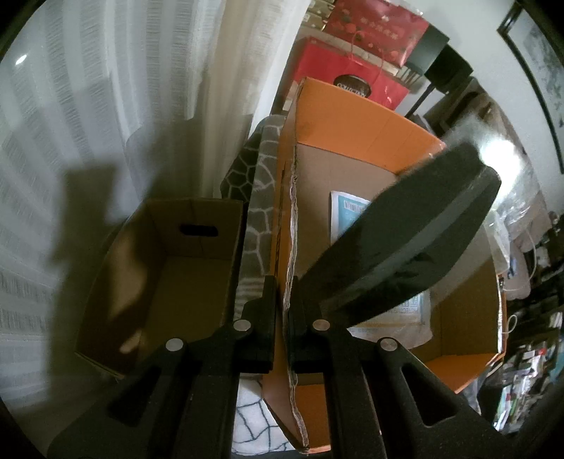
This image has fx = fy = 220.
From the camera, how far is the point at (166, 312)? Roughly 36.9 cm from the viewpoint.
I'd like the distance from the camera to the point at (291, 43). I'd estimate 28.5 cm.
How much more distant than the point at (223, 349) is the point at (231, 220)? Depth difference is 30.5 cm.
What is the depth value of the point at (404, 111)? It's roughly 90.2 cm from the lens.
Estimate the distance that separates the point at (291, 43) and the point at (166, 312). That's roughly 57.2 cm.
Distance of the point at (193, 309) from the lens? About 38.7 cm.
